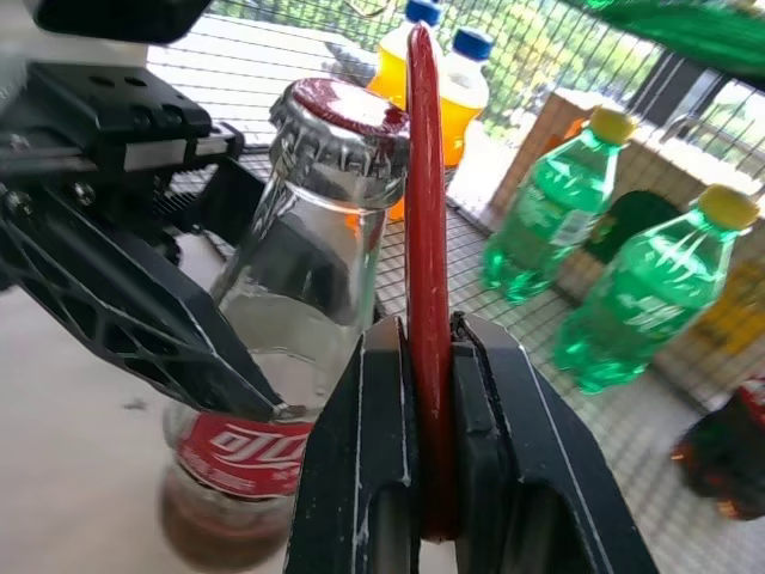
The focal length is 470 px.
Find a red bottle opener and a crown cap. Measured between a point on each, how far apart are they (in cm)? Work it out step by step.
Red bottle opener: at (426, 215), depth ≈ 7.5 cm
Crown cap: at (341, 118), depth ≈ 10.0 cm
Difference in the image plane ≈ 2.9 cm
Depth difference = 10.0 - 7.5 = 2.5 cm
Straight-line distance = √(difference in the image plane² + depth difference²) = √(2.9² + 2.5²) = 3.8 cm
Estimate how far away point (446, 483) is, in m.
0.066
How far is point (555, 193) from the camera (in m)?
0.324
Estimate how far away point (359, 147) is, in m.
0.101
